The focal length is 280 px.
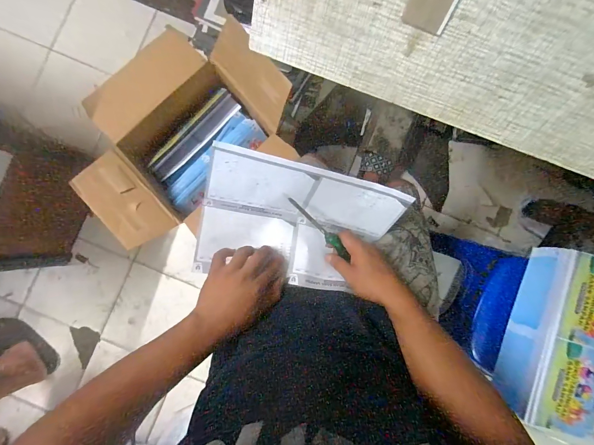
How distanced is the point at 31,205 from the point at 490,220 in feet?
5.057

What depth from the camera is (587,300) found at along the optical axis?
0.485 m

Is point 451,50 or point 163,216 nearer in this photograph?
point 451,50

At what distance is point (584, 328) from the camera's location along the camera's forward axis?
48.1 centimetres

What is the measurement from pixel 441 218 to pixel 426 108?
779 millimetres

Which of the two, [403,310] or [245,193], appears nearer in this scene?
[403,310]

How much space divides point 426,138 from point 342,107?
1.069 ft

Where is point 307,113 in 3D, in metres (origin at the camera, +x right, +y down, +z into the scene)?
(0.040, -0.400, 1.039)

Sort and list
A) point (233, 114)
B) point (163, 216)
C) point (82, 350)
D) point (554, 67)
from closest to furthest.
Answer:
point (554, 67) → point (163, 216) → point (233, 114) → point (82, 350)

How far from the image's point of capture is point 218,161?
0.383 m

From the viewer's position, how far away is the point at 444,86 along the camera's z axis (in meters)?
0.315

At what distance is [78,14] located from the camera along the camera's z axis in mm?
1079

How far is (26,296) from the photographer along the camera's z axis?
1.013 m

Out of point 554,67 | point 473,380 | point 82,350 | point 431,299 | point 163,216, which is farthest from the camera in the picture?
point 82,350

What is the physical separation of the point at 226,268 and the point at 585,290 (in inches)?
23.72

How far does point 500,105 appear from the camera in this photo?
0.315 m

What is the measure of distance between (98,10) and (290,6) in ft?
4.011

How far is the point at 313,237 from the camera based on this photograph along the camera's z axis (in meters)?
0.474

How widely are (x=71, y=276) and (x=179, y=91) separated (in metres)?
0.796

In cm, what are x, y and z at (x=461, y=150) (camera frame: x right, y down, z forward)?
(60.4, -26.3, 103.9)

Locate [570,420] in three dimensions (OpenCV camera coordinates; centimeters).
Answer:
(46.2, 33.4, 47.8)

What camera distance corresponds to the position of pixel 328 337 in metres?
0.409

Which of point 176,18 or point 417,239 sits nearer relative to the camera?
point 417,239
